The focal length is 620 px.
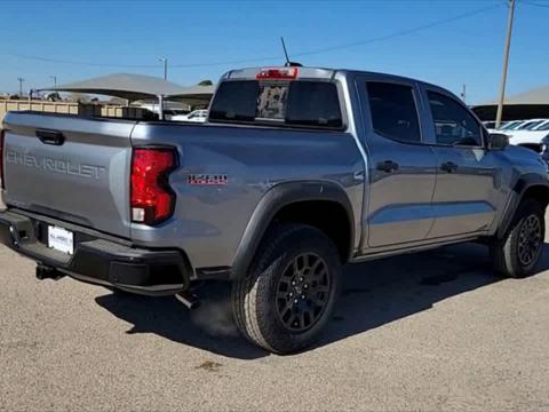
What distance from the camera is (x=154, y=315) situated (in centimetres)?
473

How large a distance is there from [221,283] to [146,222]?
6.52 feet

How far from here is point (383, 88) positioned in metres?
4.88

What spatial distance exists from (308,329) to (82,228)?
162 cm

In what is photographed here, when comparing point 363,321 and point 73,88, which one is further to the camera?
point 73,88

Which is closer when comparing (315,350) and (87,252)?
(87,252)

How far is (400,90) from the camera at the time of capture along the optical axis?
5029mm

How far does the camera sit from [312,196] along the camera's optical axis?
4004 millimetres

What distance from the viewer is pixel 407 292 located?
19.1 ft

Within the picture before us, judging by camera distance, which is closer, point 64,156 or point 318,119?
point 64,156

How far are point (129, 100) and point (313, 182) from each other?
4121 cm

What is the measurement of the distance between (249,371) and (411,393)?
0.97 metres

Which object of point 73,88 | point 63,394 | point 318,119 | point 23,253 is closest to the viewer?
point 63,394

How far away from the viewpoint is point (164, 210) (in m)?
3.30

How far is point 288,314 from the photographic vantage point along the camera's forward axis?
4.09 meters

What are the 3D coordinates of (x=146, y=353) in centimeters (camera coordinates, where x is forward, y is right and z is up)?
(401, -82, -95)

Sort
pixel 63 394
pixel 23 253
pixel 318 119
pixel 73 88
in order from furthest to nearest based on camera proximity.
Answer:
pixel 73 88 > pixel 318 119 > pixel 23 253 > pixel 63 394

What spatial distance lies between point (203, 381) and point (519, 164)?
416 cm

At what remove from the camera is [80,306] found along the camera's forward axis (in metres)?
4.82

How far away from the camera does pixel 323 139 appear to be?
416 cm

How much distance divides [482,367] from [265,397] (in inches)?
60.1

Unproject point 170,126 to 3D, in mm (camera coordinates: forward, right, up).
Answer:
(3302, -549, 421)

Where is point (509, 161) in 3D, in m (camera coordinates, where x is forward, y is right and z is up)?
(6.11, 2.30, 0.43)
